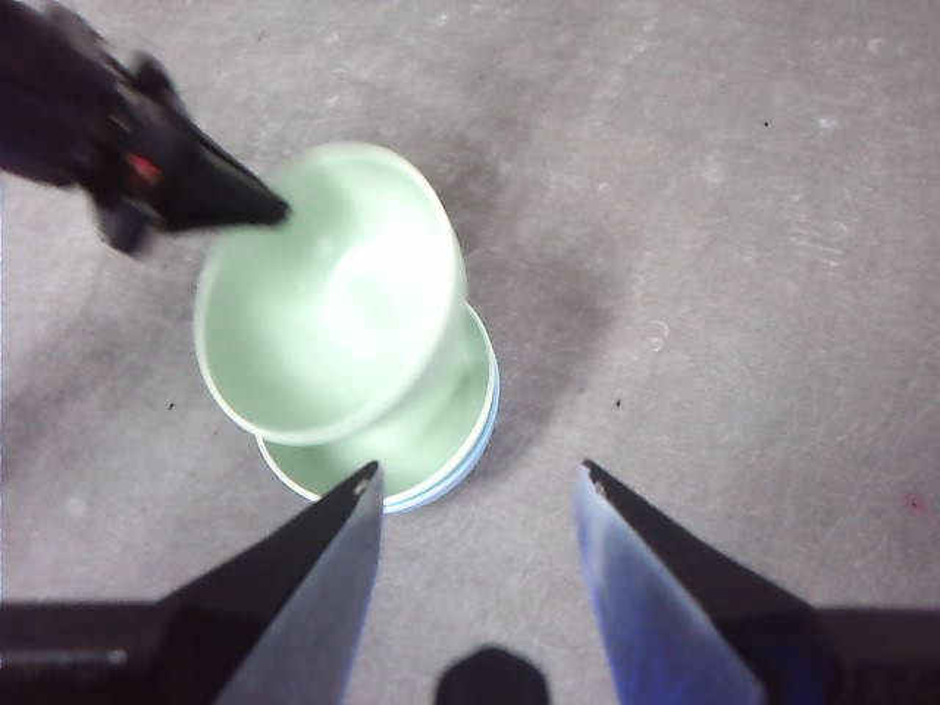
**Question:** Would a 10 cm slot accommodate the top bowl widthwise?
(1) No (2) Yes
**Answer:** (1) No

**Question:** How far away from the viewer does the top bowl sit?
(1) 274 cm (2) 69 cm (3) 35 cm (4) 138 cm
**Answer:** (3) 35 cm

